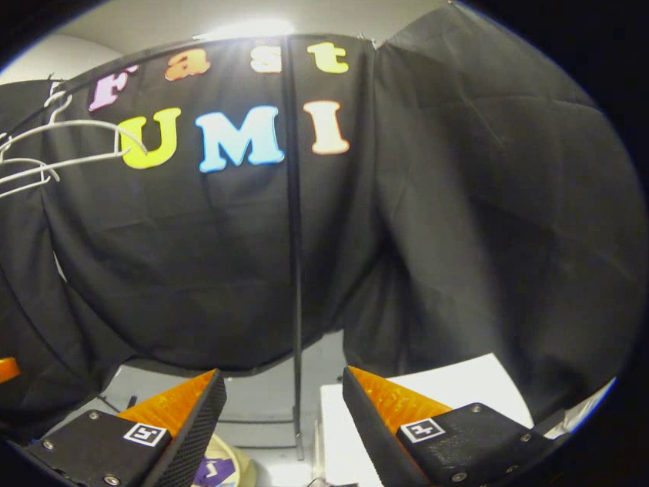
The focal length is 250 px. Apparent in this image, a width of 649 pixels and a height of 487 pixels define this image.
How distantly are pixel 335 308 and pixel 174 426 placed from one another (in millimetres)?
1213

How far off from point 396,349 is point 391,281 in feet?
1.143

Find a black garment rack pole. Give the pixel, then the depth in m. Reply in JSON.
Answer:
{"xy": [297, 307], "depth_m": 0.391}

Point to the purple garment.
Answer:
[215, 471]

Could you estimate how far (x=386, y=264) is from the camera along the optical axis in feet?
3.767

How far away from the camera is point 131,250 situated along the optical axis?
0.820 metres

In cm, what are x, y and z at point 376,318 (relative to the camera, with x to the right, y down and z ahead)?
(26.3, 40.0, 112.2)

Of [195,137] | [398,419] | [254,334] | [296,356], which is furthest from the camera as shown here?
[254,334]

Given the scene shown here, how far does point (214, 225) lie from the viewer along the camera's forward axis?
918 millimetres

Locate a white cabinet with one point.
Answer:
(449, 394)

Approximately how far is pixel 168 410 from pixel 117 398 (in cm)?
121.2

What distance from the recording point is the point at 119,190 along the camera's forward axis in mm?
766

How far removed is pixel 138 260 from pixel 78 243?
0.355 meters

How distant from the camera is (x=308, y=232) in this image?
103.5 cm

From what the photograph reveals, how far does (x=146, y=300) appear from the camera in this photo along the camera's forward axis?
86.1 centimetres

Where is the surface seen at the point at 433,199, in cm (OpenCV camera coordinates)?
(38.0, -17.6, 78.8)

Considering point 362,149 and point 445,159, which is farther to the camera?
point 362,149

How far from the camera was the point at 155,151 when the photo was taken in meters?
0.803

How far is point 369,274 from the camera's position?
47.39 inches
